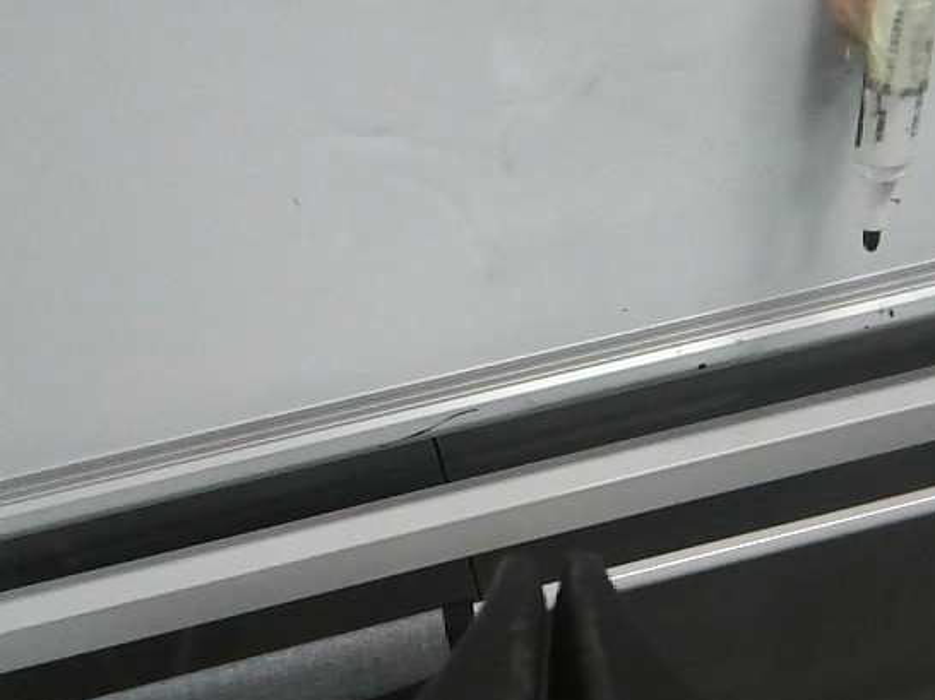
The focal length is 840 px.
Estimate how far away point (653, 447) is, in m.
0.255
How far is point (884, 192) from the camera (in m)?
0.228
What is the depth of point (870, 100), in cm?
20.8
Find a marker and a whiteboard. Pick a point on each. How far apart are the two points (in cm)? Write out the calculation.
Marker: pixel (899, 33), depth ≈ 19.8 cm
Whiteboard: pixel (279, 206), depth ≈ 20.7 cm
Difference in the image plane ≈ 15.2 cm
Depth difference = 20.7 - 19.8 = 0.9 cm
Distance = sqrt(difference in the image plane^2 + depth difference^2) = sqrt(15.2^2 + 0.9^2) = 15.2 cm
